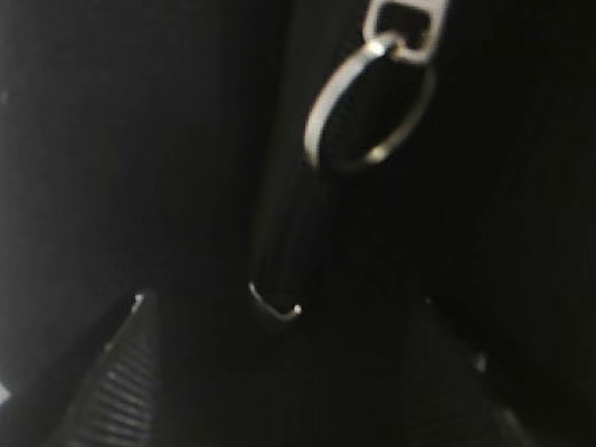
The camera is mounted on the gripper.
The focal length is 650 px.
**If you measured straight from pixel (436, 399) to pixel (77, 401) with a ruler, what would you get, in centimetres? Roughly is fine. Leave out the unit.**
5

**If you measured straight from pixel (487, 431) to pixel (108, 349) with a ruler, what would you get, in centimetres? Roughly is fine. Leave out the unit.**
5

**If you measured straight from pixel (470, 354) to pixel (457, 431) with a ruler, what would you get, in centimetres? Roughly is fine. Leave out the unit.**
1

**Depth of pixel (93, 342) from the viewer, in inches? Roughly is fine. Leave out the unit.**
4

